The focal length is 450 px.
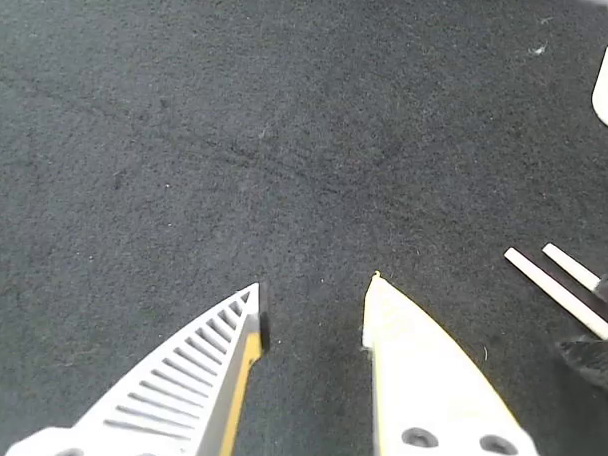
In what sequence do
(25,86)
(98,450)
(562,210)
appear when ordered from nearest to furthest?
(98,450) < (562,210) < (25,86)

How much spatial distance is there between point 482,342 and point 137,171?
0.17 metres

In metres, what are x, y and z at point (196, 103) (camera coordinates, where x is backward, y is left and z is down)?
(-0.228, 0.054, -0.063)

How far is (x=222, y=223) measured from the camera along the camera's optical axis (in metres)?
0.20

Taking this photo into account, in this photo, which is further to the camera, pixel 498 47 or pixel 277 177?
pixel 498 47

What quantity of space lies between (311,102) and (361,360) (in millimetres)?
130

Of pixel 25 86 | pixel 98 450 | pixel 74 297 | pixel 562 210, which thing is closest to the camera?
pixel 98 450

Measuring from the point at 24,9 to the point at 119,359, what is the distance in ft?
0.71

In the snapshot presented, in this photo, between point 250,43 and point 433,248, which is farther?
point 250,43

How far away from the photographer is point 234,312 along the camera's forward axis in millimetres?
124

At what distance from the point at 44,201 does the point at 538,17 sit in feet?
0.93

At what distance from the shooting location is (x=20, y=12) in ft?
0.84

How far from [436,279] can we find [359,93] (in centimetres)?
10.6

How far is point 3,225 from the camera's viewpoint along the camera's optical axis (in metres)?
0.19

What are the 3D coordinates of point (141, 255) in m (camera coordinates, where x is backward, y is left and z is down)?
(-0.188, 0.068, 0.011)

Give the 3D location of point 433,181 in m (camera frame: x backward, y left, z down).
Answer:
(-0.209, -0.060, -0.021)

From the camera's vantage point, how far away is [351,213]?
0.20 m

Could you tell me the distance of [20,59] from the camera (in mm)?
239

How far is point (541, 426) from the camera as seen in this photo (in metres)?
0.16

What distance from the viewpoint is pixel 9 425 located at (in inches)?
6.16

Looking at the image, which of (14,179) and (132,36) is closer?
(14,179)

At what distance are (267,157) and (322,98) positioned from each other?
0.05 meters

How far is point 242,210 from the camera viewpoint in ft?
0.66
